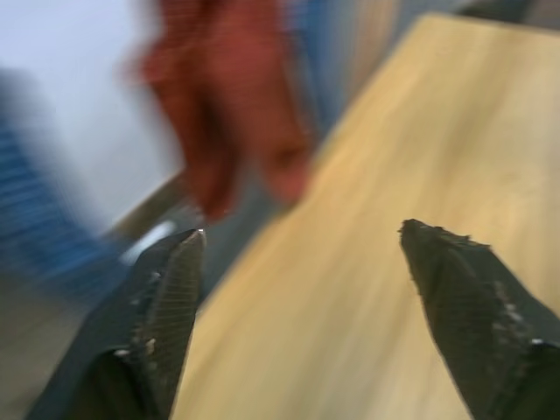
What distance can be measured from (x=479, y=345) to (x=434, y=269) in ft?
0.067

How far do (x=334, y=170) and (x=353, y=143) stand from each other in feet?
0.131

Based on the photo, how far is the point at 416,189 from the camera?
0.291m

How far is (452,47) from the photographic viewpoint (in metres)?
0.413

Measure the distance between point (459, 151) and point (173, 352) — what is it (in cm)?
31.6

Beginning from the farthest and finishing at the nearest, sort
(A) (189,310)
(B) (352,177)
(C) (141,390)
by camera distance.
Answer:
1. (B) (352,177)
2. (A) (189,310)
3. (C) (141,390)

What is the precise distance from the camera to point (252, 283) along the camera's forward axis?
0.259 metres

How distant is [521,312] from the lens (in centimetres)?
6.1

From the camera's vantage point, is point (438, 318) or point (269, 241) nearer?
point (438, 318)

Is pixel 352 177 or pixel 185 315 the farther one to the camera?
pixel 352 177

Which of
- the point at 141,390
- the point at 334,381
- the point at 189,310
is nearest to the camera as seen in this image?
the point at 141,390

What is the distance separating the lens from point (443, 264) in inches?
3.05

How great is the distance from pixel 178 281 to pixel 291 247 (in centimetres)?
20.0

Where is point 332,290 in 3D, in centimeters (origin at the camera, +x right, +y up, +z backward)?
(3.9, -6.1, -25.2)

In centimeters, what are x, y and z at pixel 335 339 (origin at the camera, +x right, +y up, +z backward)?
(3.8, -8.9, -23.3)

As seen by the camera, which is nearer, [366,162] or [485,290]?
[485,290]

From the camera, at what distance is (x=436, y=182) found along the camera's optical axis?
0.963 feet

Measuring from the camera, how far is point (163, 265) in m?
0.071

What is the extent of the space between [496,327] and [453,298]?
0.012 metres

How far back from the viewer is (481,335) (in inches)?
2.60

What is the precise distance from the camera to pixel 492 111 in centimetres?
34.1

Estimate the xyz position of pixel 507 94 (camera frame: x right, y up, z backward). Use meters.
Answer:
(0.236, 0.118, -0.354)

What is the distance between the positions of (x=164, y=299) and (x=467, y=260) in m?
0.062
